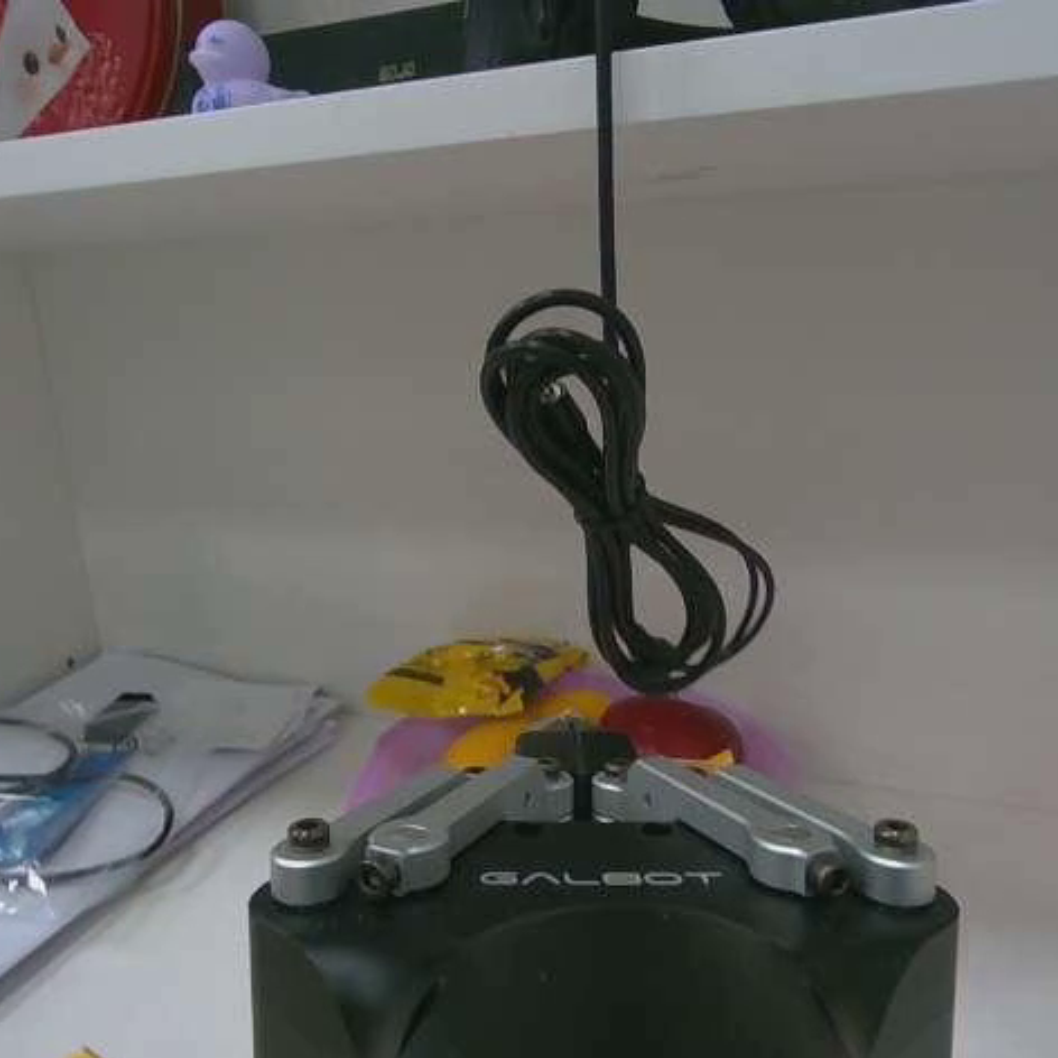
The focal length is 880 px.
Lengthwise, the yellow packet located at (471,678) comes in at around 0.100m.
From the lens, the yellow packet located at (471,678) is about 0.478m away.
